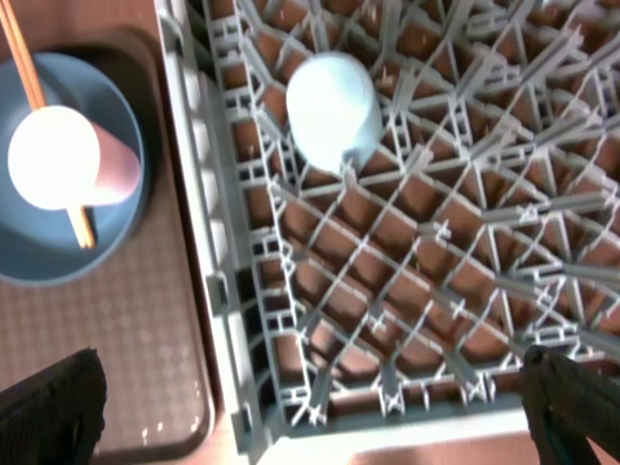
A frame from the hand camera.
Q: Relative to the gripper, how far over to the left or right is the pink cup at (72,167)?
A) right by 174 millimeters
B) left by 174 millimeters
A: B) left by 174 millimeters
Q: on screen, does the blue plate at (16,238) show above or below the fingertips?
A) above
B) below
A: A) above
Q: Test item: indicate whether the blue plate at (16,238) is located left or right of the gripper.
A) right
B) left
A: B) left
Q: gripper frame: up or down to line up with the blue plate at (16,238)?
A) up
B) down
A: B) down
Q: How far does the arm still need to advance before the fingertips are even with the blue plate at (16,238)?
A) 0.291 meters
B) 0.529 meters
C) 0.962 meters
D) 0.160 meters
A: A) 0.291 meters
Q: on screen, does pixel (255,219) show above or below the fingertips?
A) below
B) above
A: B) above
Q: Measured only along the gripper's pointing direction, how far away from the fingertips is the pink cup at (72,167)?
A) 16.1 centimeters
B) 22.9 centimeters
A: B) 22.9 centimeters
